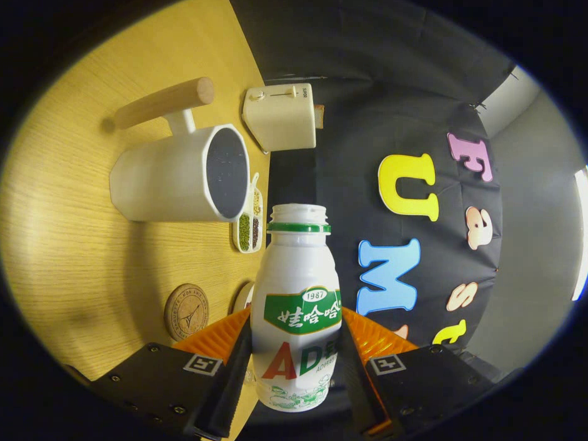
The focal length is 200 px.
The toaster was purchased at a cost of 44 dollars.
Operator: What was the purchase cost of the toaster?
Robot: The toaster cost 44 dollars.
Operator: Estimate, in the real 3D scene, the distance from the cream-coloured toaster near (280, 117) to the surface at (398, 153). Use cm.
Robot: 57.7
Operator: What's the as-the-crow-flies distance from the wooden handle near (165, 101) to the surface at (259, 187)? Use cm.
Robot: 43.6
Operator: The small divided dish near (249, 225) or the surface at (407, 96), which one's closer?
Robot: small divided dish near (249, 225)
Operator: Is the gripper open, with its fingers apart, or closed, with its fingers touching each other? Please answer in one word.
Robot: Open
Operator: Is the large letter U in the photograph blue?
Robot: No, it is not.
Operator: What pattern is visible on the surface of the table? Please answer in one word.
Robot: Woodgrain
